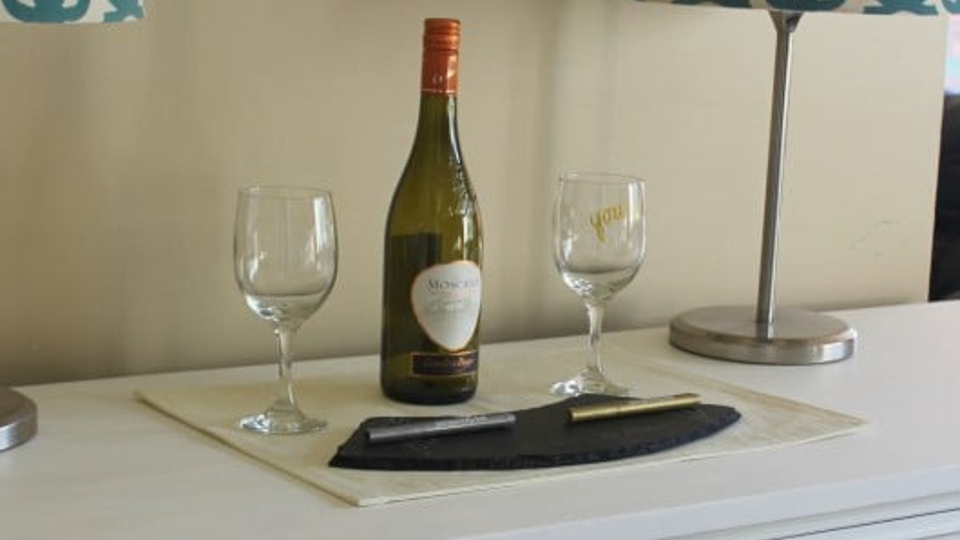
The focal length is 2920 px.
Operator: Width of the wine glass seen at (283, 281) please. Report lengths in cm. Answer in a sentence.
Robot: To grasp the wine glass seen at (283, 281), the gripper must open about 7 cm.
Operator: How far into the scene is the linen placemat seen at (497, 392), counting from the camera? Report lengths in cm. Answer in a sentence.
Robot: As far as I can tell, the linen placemat seen at (497, 392) is 229 cm from the camera.
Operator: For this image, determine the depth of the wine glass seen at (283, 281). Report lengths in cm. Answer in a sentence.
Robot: The picture puts the wine glass seen at (283, 281) at a depth of 214 cm.
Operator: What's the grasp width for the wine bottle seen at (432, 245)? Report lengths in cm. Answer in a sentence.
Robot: The wine bottle seen at (432, 245) is roughly 7 cm across.
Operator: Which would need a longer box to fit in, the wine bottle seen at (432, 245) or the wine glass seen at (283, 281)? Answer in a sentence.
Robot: Setting the wine bottle seen at (432, 245) against the wine glass seen at (283, 281), the bigger one is the wine bottle.
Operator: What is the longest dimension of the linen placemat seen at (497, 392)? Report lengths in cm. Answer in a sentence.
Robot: Along its longest axis, the linen placemat seen at (497, 392) measures 55 cm.
